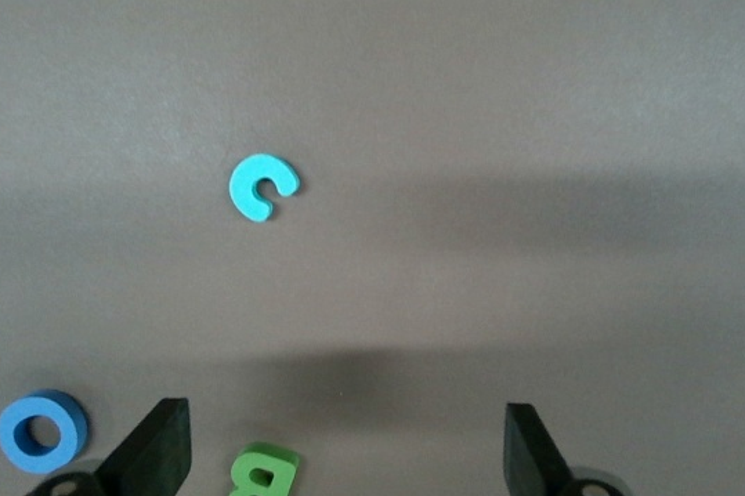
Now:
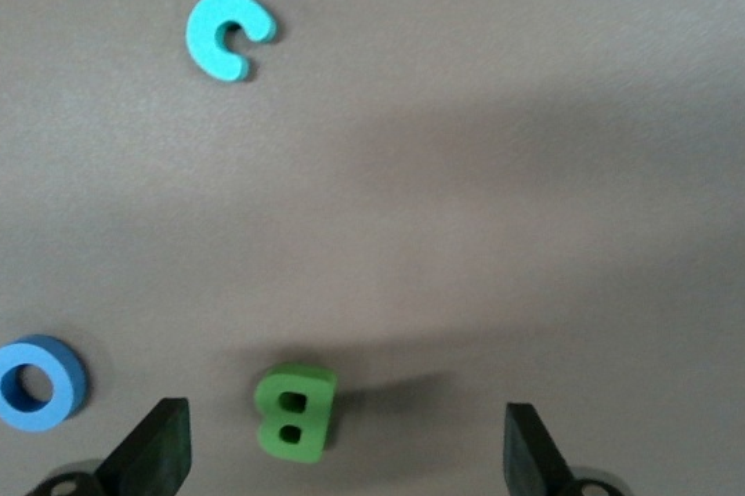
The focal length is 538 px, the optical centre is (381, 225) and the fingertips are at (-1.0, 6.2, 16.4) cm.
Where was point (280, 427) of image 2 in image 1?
out of view
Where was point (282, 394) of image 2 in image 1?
[253, 470]
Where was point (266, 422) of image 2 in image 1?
[236, 491]
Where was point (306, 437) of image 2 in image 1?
out of view
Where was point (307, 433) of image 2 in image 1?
out of view
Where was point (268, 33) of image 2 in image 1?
[294, 189]
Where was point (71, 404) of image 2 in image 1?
[74, 450]
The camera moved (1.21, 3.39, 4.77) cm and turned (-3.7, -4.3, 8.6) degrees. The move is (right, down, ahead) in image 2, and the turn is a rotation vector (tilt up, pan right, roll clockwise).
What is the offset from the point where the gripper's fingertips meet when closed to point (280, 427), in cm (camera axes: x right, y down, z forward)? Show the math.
In image 1: out of view, so can't triangulate
Depth by eye: about 17.7 cm
Right of the camera = (x - centre x) * depth / focal length = (280 - 381) * 17.7 / 538 = -3.3 cm
Down from the camera = (y - centre y) * depth / focal length = (427 - 225) * 17.7 / 538 = 6.6 cm
From the fingertips = (right, down, depth) - fingertips = (-3.3, 6.6, 17.7) - (-1.0, 6.2, 16.4) = (-2.3, 0.4, 1.3) cm
Would closing now pinch that exact spot? maybe
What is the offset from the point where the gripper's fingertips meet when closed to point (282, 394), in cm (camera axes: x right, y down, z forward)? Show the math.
In image 1: (253, 470)
Lens distortion: small
Corrected for the turn = (253, 470) rotated by (3.7, 4.3, -8.6) degrees = (332, 439)
Shift in x = 332 - 282 = 50 px
Pixels from centre = 332 - 381 = -49 px
Depth = (focal length * move right - pixels from centre * move ahead) / shift = (538 * 1.21 - (-49) * 4.77) / 50 = (650.98 - (-233.73)) / 50 = 884.71 / 50 = 17.7 cm
Right of the camera = (x - centre x) * depth / focal length = (282 - 381) * 17.7 / 538 = -3.3 cm
Down from the camera = (y - centre y) * depth / focal length = (394 - 225) * 17.7 / 538 = 5.6 cm
From the fingertips = (right, down, depth) - fingertips = (-3.3, 5.6, 17.7) - (-1.0, 6.2, 16.4) = (-2.3, -0.6, 1.3) cm
Would closing now pinch that exact spot? maybe
